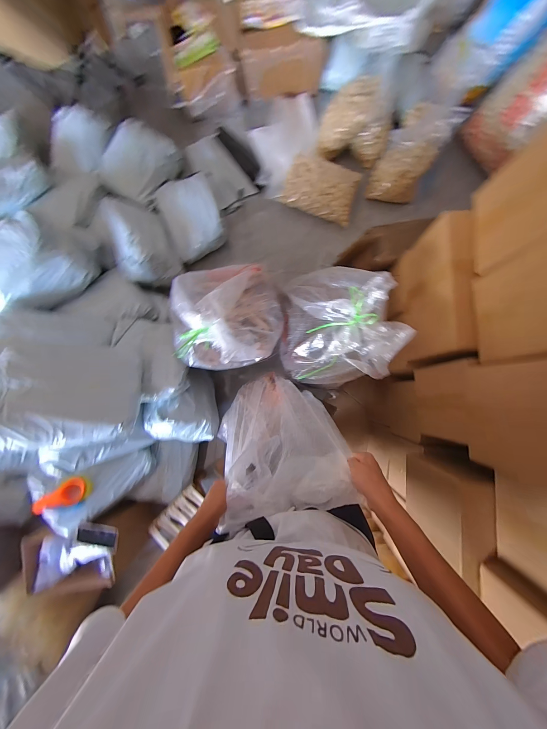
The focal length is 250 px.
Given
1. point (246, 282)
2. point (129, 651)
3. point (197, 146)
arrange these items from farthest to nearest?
point (197, 146) > point (246, 282) > point (129, 651)

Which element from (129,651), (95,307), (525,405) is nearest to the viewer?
(129,651)

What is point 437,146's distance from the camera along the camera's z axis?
1217 mm

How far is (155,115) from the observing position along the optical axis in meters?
1.307

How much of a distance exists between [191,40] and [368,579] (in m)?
1.996

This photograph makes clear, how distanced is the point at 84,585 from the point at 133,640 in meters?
1.281

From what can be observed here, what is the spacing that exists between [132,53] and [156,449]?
213.9 cm

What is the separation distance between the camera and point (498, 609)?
0.457 meters

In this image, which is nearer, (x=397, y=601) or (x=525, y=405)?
(x=397, y=601)

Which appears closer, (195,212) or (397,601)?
(397,601)

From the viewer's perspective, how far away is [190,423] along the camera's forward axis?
100.0cm

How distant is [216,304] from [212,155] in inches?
44.83

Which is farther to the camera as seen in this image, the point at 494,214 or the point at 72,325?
the point at 72,325

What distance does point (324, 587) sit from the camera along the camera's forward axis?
219 mm

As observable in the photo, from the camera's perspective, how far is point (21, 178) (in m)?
1.066

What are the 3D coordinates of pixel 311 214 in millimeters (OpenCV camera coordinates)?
(197, -778, 1315)

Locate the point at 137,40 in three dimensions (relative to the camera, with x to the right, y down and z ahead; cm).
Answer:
(-74.5, -178.3, 138.9)

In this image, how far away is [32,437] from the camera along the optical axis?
705 mm

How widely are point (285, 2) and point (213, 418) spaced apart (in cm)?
197.2

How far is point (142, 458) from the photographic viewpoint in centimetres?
102.7

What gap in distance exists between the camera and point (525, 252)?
0.504 meters

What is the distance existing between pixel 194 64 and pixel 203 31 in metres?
0.130

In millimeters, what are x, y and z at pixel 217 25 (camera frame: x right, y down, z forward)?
(-269, -1619, 1208)
